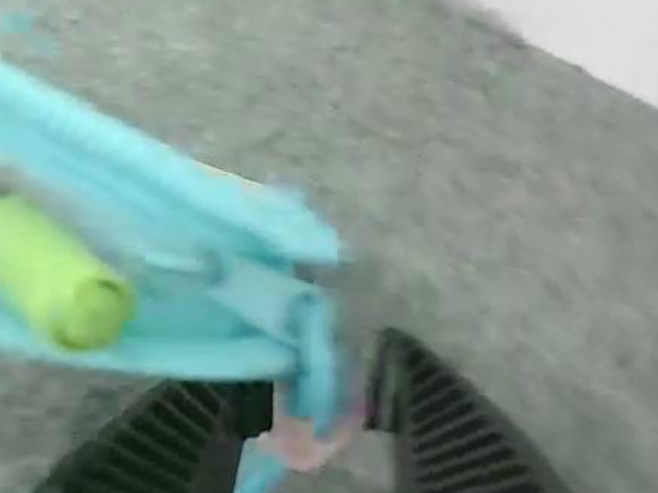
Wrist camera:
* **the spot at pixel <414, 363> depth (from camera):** 120 mm.
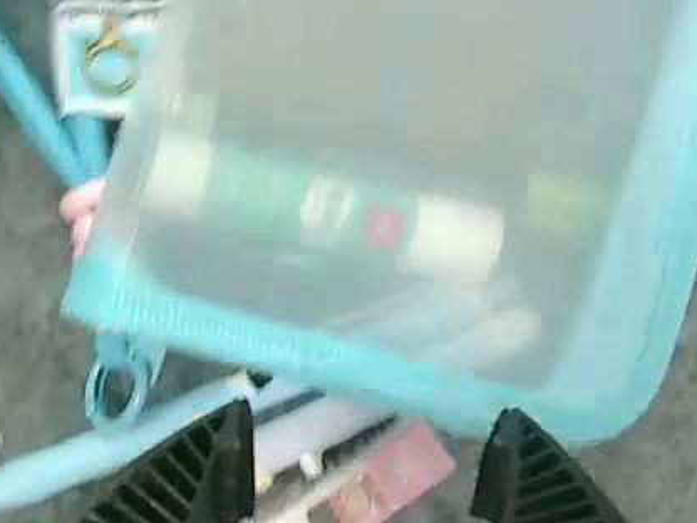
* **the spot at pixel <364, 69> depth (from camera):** 192 mm.
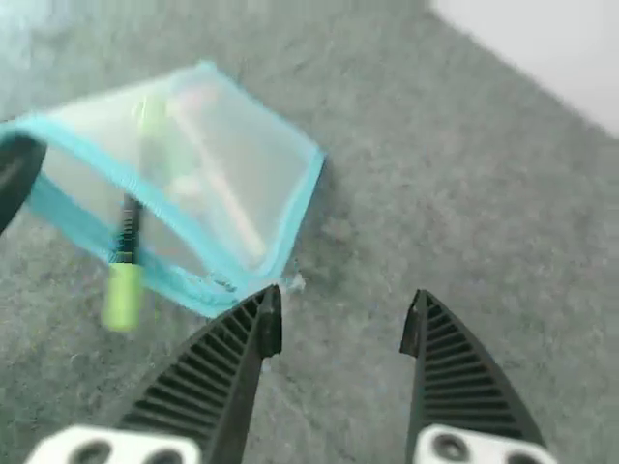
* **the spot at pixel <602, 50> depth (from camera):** 398 mm.
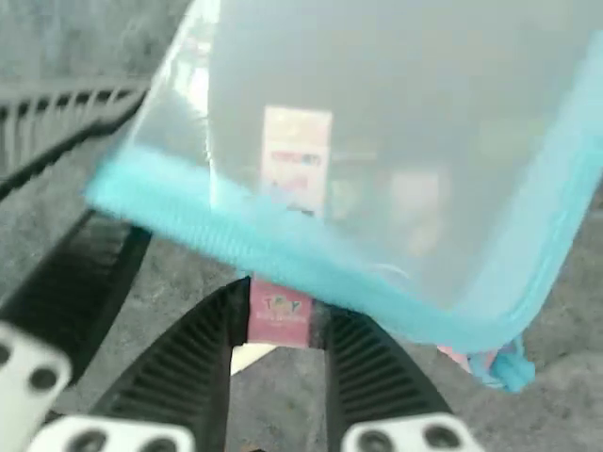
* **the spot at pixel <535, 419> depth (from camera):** 258 mm.
